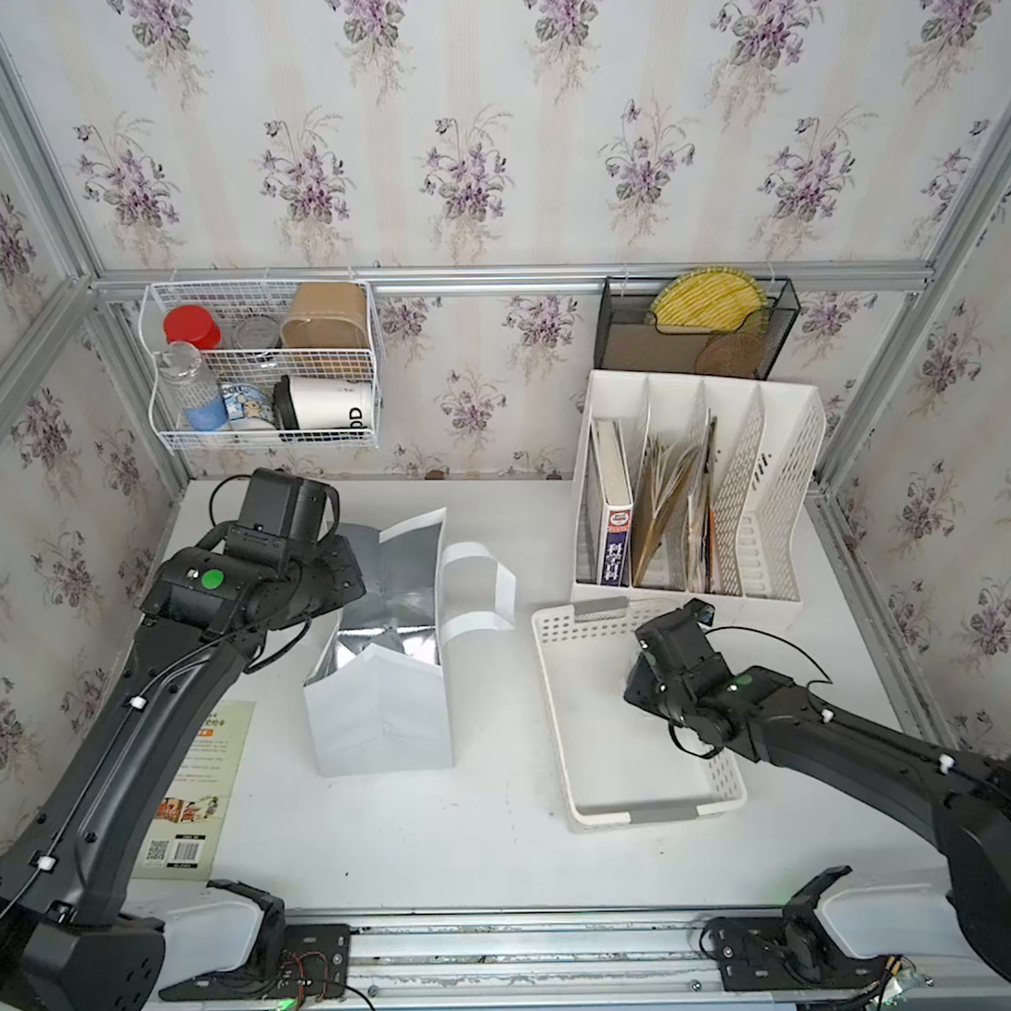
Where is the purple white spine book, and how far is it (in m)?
(611, 459), 0.908 m
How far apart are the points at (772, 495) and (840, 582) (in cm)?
17.6
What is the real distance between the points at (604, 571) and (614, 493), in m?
0.133
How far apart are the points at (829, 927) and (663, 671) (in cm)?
27.2
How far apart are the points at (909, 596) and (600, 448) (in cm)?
57.9
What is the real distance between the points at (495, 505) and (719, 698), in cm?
68.6
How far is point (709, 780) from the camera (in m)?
0.871
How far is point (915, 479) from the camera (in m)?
1.058
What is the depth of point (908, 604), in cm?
107.6
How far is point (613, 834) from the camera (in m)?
0.831
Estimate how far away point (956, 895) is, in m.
0.455
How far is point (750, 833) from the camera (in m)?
0.925
